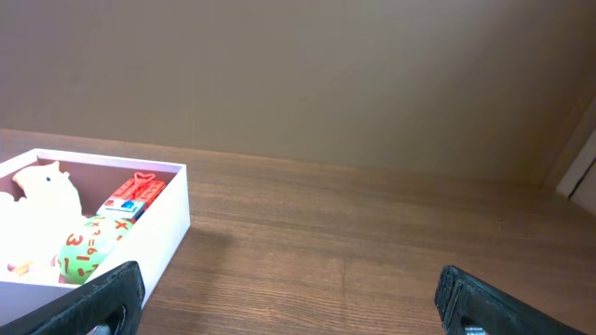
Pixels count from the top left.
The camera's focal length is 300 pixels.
Query: Which way should I jog the tool to line it up with the green ball at pixel (x=89, y=243), left or right? Tell me briefly.
Result: From what I can see, left.
Query: Would a 20 cm advance of the TCP along its approach vector fall short of the green ball at pixel (x=89, y=243)? Return a boolean.
Result: False
